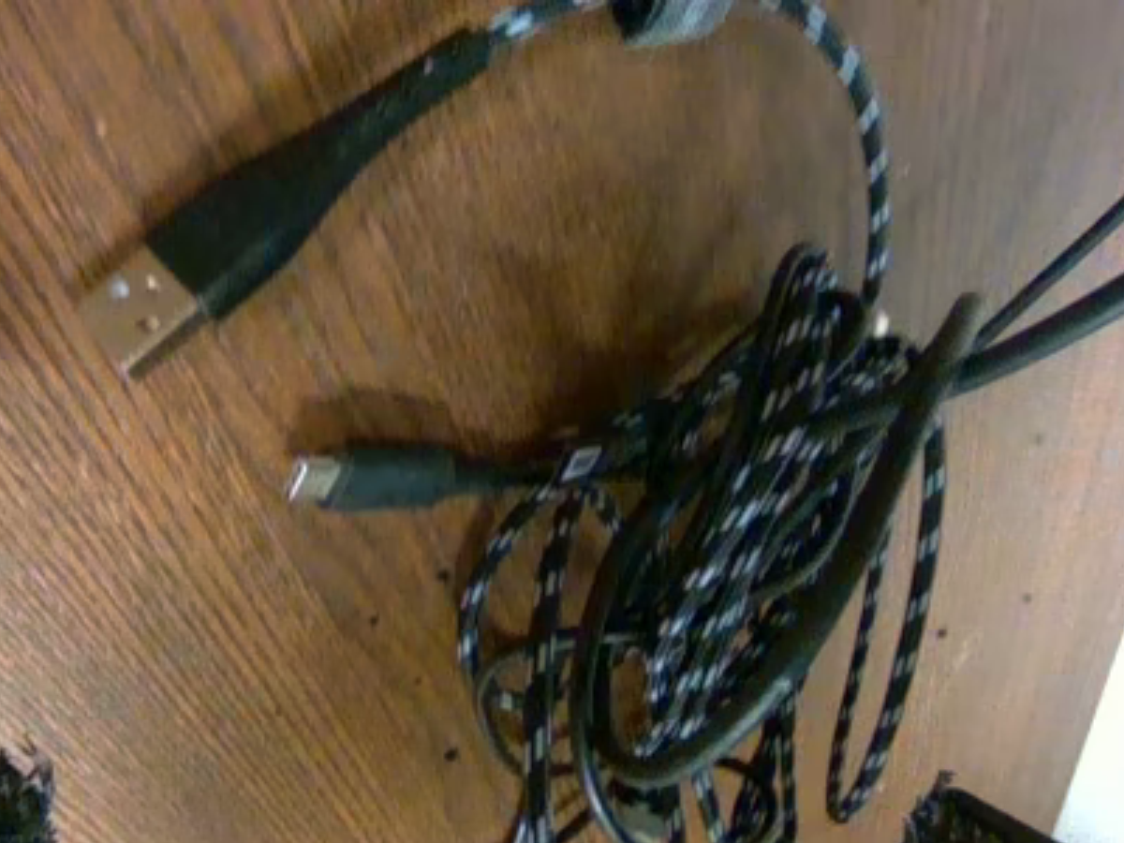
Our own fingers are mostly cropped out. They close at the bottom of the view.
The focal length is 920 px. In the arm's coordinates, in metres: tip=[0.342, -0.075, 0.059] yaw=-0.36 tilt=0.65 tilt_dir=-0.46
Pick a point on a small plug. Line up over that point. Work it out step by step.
Small plug: at (338, 484)
Where the gripper would land: (194, 520)
Offset right in the image ≈ 0.026 m
Offset up in the image ≈ 0.000 m
Image right, in the arm's axes = (cos(yaw), sin(yaw)) = (cos(-0.36), sin(-0.36)) = (0.936, -0.352)
Image up, in the arm's axes = (-sin(yaw), cos(yaw)) = (0.352, 0.936)
Move = offset right * image right + offset up * image up = 0.026 * (0.936, -0.352) + 0.000 * (0.352, 0.936) = (0.024, -0.009) m
New position = tip + move = (0.342, -0.075) + (0.024, -0.009) = (0.366, -0.084) m
Distance to move = sqrt(0.024^2 + (-0.009)^2) = 0.026 m
Lined up to begin with (within 0.02 m)? 0.026 >= 0.02, so no
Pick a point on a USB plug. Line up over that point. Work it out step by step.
USB plug: at (167, 296)
Where the gripper would land: (194, 520)
Offset right in the image ≈ 0.001 m
Offset up in the image ≈ 0.038 m
Image right, in the arm's axes = (cos(yaw), sin(yaw)) = (cos(-0.36), sin(-0.36)) = (0.936, -0.352)
Image up, in the arm's axes = (-sin(yaw), cos(yaw)) = (0.352, 0.936)
Move = offset right * image right + offset up * image up = 0.001 * (0.936, -0.352) + 0.038 * (0.352, 0.936) = (0.014, 0.035) m
New position = tip + move = (0.342, -0.075) + (0.014, 0.035) = (0.356, -0.040) m
Distance to move = sqrt(0.014^2 + 0.035^2) = 0.038 m
Lined up to begin with (within 0.02 m)? 0.038 >= 0.02, so no
